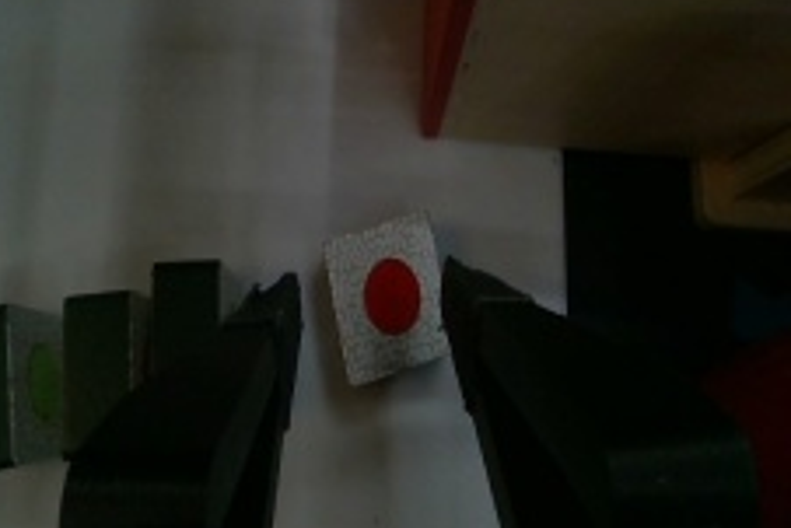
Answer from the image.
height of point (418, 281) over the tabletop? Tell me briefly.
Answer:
It's 1.7 cm up.
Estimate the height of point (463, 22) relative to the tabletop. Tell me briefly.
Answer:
Its height is 6.9 cm.
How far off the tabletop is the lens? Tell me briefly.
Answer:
The camera is at 20.1 cm.
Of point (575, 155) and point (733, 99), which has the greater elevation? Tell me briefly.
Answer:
It's point (733, 99).
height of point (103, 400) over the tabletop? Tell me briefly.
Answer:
Its height is 3.5 cm.
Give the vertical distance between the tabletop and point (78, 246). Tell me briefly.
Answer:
Its height is 0.0 cm.
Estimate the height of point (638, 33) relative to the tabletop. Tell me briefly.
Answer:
Its height is 7.1 cm.
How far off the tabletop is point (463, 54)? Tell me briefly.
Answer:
It's 5.6 cm up.
